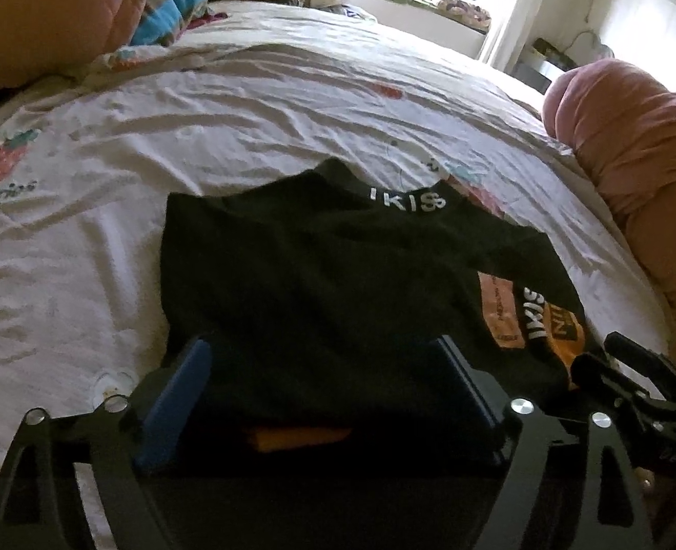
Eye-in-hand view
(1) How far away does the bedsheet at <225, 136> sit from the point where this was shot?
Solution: 29.2 cm
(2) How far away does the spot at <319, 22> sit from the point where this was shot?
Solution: 87.3 cm
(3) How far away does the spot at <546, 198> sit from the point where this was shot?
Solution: 41.8 cm
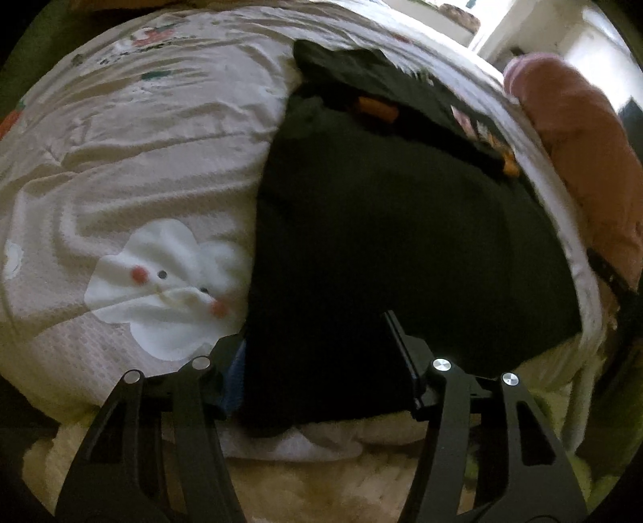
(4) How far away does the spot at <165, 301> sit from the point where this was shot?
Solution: 9.8 cm
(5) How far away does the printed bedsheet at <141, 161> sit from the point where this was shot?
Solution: 12.7 cm
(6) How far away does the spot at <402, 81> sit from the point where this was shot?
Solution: 28.4 cm
